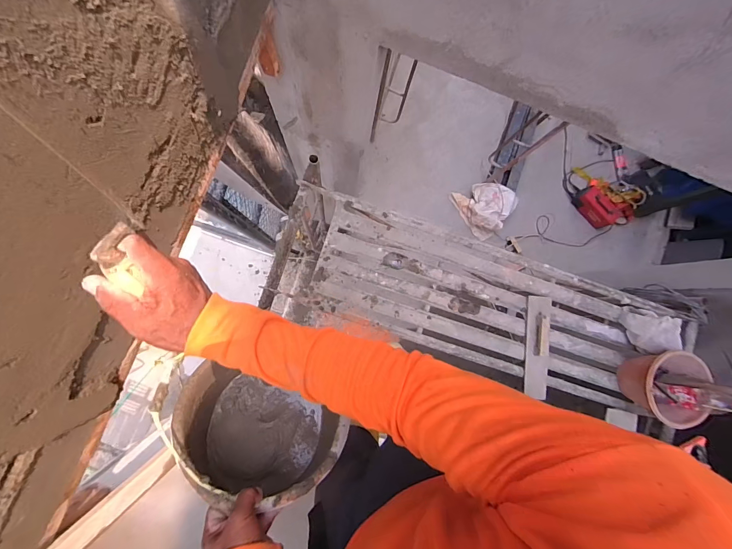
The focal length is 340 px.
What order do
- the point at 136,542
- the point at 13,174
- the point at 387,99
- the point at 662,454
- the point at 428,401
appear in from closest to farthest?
the point at 662,454 < the point at 428,401 < the point at 13,174 < the point at 136,542 < the point at 387,99

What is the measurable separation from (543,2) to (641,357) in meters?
1.351

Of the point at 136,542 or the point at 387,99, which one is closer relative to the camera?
the point at 136,542

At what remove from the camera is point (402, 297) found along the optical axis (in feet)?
4.421

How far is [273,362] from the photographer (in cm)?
35.5

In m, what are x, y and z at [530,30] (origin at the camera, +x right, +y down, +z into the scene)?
(0.322, -0.479, 0.661)

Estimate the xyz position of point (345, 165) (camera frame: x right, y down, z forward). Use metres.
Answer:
(-0.098, -0.530, 1.642)

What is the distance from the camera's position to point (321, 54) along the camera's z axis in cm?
94.2

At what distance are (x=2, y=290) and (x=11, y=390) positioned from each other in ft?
0.525

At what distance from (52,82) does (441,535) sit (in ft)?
1.908

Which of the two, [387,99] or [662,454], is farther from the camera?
[387,99]

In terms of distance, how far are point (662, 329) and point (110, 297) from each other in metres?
1.675

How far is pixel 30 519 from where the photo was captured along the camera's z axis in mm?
633

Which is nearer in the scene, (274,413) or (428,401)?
(428,401)

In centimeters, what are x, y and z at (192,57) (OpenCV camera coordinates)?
(-28.8, -36.0, 56.0)

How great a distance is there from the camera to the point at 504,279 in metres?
1.383

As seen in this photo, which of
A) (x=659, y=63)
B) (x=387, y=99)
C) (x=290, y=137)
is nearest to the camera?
(x=659, y=63)

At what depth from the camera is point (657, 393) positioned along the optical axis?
118.8 cm

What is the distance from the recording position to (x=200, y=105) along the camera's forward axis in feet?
2.077

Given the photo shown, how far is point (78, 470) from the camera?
730mm

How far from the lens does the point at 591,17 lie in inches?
23.77

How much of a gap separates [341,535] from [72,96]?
720 mm

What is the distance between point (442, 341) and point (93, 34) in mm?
1263
